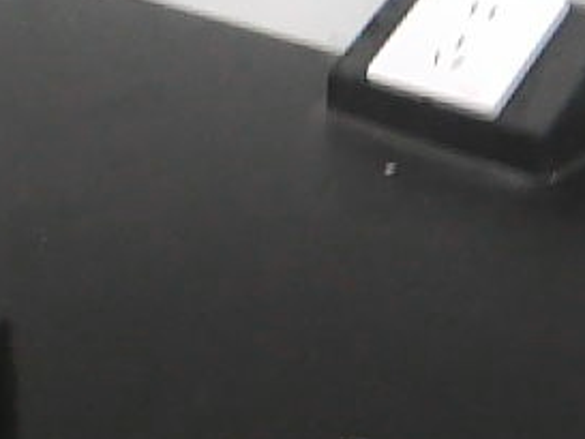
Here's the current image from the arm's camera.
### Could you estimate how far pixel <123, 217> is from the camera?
Roughly 49.8 centimeters from the viewpoint.

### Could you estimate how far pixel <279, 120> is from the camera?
Roughly 60.0 centimeters from the viewpoint.

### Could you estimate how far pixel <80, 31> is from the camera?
Roughly 75.0 centimeters from the viewpoint.

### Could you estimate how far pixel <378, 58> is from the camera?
Roughly 58.6 centimeters from the viewpoint.

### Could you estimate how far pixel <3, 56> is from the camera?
Roughly 70.6 centimeters from the viewpoint.

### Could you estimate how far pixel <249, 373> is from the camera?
Roughly 38.8 centimeters from the viewpoint.

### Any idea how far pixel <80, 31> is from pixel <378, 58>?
They're about 26.0 centimeters apart.

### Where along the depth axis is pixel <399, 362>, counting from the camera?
Estimated at 39.3 centimeters.

